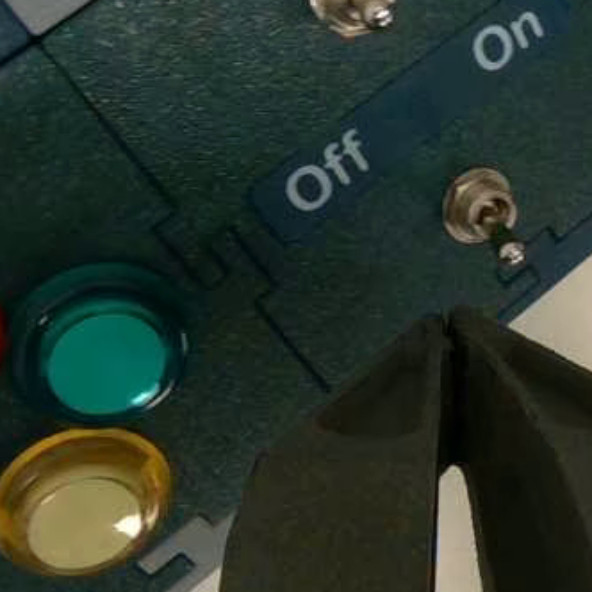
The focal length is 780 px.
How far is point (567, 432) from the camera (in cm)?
8.7
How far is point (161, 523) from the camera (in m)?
0.161
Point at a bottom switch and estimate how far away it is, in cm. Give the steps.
Location: (480, 213)
Edge pixels: (442, 224), (518, 212)
Apparent size = sqrt((518 - 442)^2 + (224 - 212)^2) = 77 px
Physical size: about 1.6 cm
Distance = focal length * physical size / apparent size = 780 * 1.6 / 77 = 16.2 cm
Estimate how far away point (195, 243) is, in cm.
14.5
